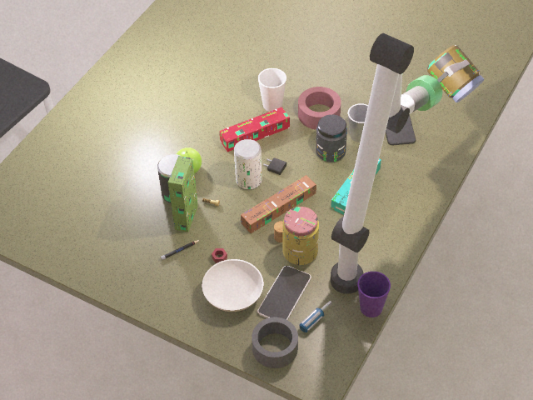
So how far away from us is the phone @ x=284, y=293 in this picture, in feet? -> Depth: 7.4 ft.
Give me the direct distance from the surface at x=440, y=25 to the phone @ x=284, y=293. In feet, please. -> Just about 3.4 ft.
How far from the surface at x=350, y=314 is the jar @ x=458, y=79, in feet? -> It comes to 1.9 ft.
